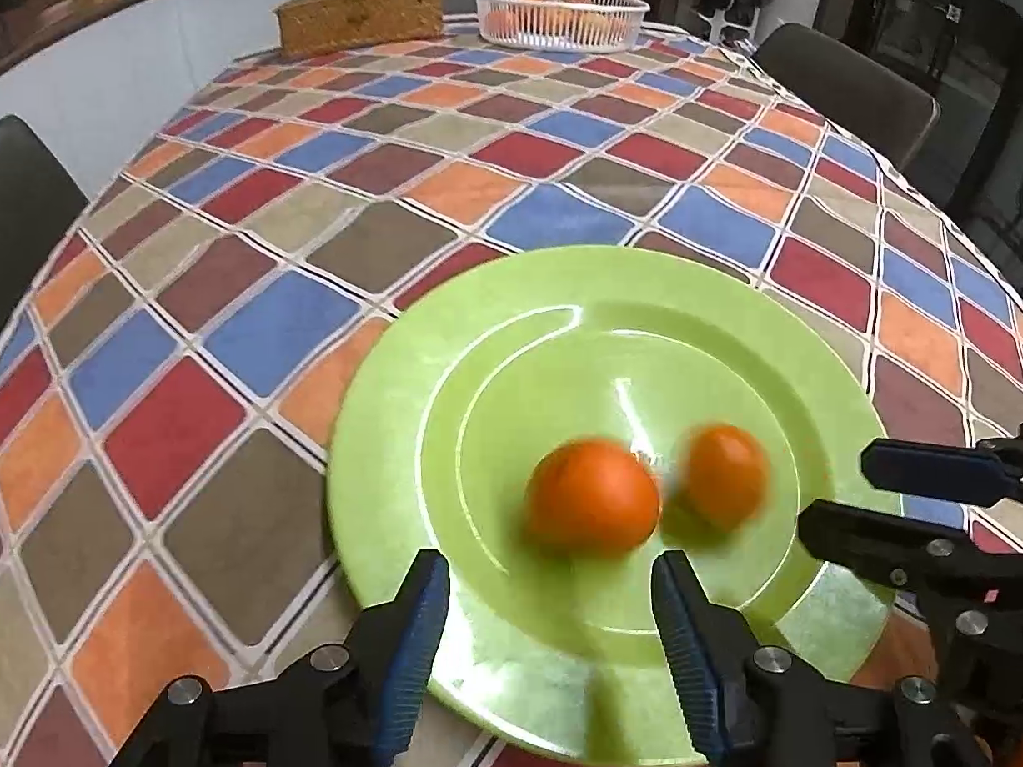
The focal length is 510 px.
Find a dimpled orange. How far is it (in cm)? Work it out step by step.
Location: (590, 499)
Edges: (526, 490), (659, 501)
Apparent size = √((659 − 526)² + (501 − 490)²) = 133 px
Actual size ≈ 4.1 cm
Distance = focal length × actual size / apparent size = 510 × 4.1 / 133 = 15.7 cm
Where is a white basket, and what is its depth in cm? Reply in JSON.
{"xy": [539, 17], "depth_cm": 52.4}
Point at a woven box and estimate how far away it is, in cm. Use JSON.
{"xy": [387, 10], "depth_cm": 53.0}
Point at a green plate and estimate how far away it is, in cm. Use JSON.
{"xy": [530, 353], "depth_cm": 21.2}
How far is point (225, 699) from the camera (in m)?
0.065
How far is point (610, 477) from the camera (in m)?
0.146
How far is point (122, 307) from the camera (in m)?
0.230
